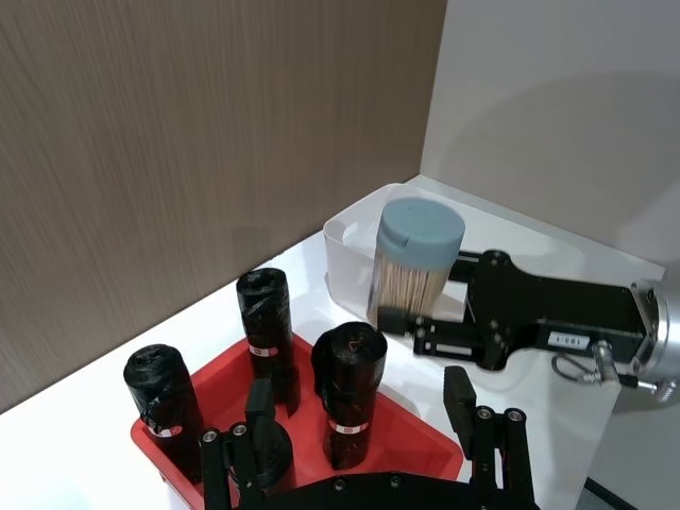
Q1. camera to the surface at column 502, row 92 longer than camera to the surface at column 12, row 406? Answer in JSON.
A1. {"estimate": true}

Q2. Estimate the camera's range to the surface at column 226, row 89. Answer in centimetres. Answer in JSON.
A2. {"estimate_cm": 48.8}

Q3. Estimate the real-world distance between the surface at column 118, row 45 and the surface at column 502, row 92. Answer in centimetres. Answer in JSON.
A3. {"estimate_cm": 62.5}

Q4. Determine whether the surface at column 273, row 221 or the surface at column 457, row 49 is closer to the camera. Answer in JSON.
A4. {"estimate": "surface at column 273, row 221"}

Q5. Tell me if the surface at column 118, row 45 is nearer to the camera than 20 cm. Answer in JSON.
A5. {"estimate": false}

Q6. Give the 3D distance separating the surface at column 273, row 221 and the surface at column 12, row 406. Answer in centimetres. Answer in JSON.
A6. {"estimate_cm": 38.4}

Q7. Along the viewing direction, how far away is the surface at column 233, row 101 (centimetres)? Answer in JSON.
A7. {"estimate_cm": 50.2}

